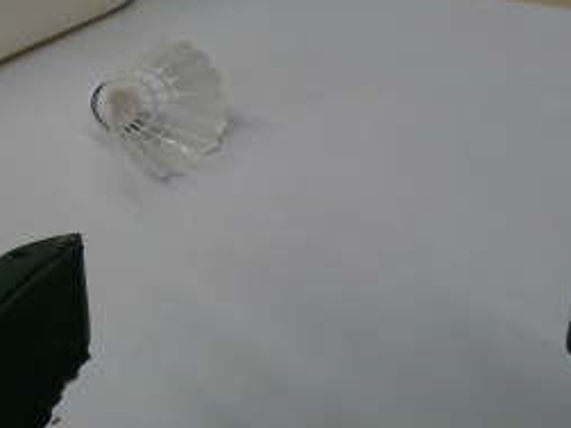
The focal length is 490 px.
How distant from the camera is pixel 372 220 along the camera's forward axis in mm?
209

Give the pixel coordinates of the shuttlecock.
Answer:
[164, 107]

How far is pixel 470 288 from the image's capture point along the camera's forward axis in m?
0.177

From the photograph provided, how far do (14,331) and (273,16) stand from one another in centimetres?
36.0

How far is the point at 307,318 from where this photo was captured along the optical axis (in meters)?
0.176

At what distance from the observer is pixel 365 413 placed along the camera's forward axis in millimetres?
148

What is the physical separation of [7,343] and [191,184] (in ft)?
0.577

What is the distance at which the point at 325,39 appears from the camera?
0.344 m

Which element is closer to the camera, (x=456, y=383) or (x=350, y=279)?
(x=456, y=383)

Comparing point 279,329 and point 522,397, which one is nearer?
point 522,397

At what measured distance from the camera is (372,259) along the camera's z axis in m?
0.192

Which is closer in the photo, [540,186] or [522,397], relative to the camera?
[522,397]

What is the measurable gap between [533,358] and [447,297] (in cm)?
3.3

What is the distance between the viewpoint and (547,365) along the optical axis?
152 mm

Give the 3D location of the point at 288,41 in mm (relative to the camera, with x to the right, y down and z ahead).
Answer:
(3, -122, 348)

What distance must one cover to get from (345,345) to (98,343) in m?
0.088

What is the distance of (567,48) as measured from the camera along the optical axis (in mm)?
301

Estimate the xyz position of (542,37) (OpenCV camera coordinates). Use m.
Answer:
(0.165, -0.113, 0.315)
